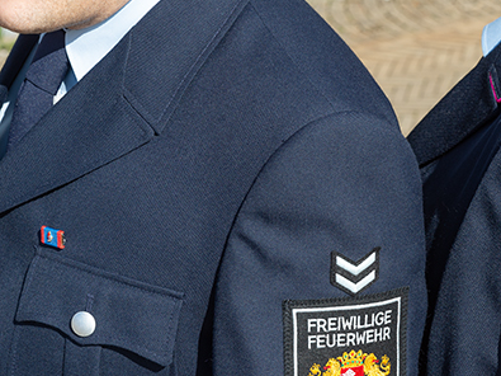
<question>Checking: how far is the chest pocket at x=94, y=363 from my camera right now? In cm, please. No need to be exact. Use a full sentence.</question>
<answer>The range from the camera to the chest pocket at x=94, y=363 is 73 centimeters.</answer>
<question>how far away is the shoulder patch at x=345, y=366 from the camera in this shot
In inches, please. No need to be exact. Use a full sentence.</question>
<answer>In this image, the depth of the shoulder patch at x=345, y=366 is roughly 28 inches.</answer>
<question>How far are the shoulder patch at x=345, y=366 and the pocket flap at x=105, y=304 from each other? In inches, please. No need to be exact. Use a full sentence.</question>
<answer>The distance from the shoulder patch at x=345, y=366 to the pocket flap at x=105, y=304 is 6 inches.</answer>
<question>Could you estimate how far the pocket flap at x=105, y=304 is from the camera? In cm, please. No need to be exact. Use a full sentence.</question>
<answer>From the viewpoint of this photo, the pocket flap at x=105, y=304 is 72 centimeters away.</answer>
